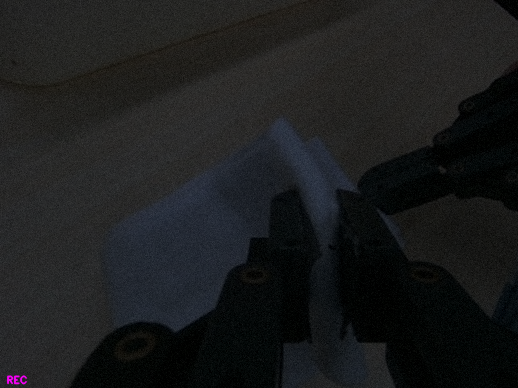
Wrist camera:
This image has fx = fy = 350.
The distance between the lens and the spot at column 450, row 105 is 28.4 cm.
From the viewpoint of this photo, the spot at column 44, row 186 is 16.5 cm away.
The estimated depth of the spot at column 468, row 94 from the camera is 29.9 cm.
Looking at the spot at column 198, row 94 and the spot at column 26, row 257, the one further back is the spot at column 198, row 94.
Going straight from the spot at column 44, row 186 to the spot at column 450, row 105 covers 29.3 cm.
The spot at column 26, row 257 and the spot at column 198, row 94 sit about 12.1 cm from each other.
